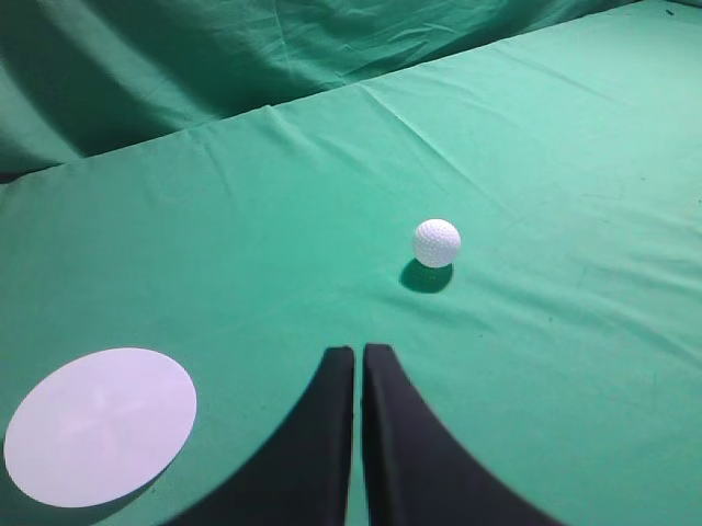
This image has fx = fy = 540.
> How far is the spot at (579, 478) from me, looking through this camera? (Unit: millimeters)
Its depth is about 311 mm.
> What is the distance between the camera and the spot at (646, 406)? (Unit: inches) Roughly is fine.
Estimated at 13 in.
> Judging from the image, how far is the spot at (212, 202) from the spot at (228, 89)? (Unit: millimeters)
They're about 235 mm apart.
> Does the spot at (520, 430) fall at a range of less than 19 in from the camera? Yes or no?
Yes.
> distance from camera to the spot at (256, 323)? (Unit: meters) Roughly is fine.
Depth: 0.43 m.
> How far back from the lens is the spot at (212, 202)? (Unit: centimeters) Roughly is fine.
Maybe 57 cm.
